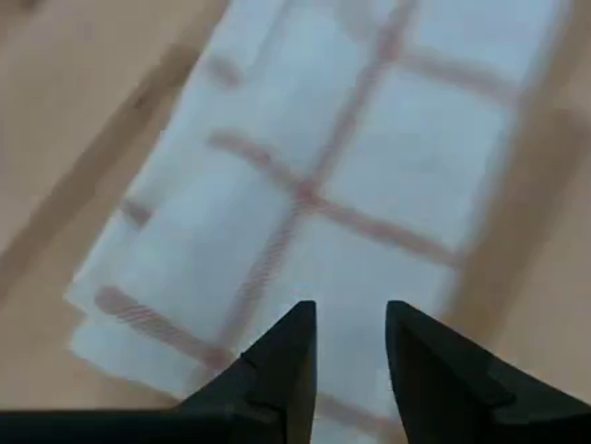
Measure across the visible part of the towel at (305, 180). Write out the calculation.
Real span: about 11.3 cm
Endpoints: (168, 126), (471, 247)
Span in the image = sqrt((471 - 168)^2 + (247 - 126)^2) = 326 px
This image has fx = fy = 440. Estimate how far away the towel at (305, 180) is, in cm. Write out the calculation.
Distance from the camera = focal length * real span / span in the image = 440 * 11.3 / 326 = 15.3 cm
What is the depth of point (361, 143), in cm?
15.4
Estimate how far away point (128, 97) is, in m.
0.15
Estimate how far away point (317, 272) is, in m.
0.14
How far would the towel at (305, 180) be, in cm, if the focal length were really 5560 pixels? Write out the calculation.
Distance from the camera = focal length * real span / span in the image = 5560 * 11.3 / 326 = 192.7 cm
